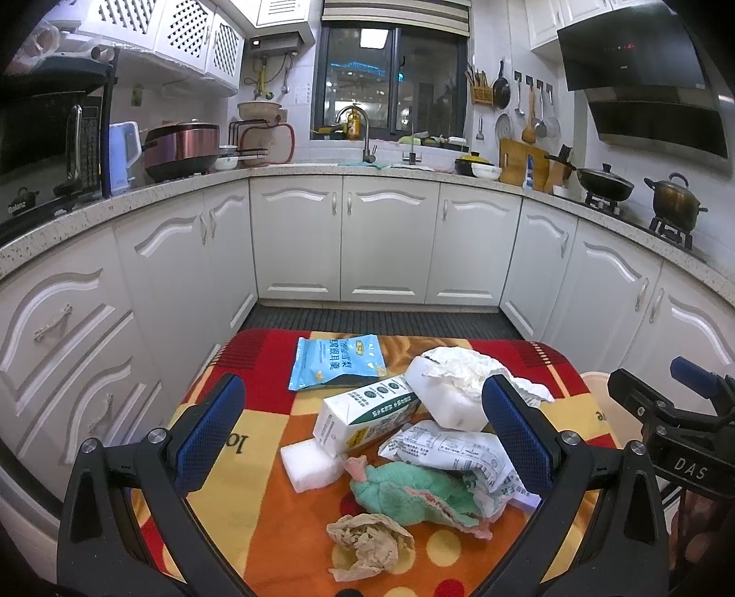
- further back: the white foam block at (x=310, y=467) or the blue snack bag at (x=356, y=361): the blue snack bag
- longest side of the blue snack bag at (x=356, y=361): 11.8 centimeters
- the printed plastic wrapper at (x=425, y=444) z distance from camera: 21.4 centimeters
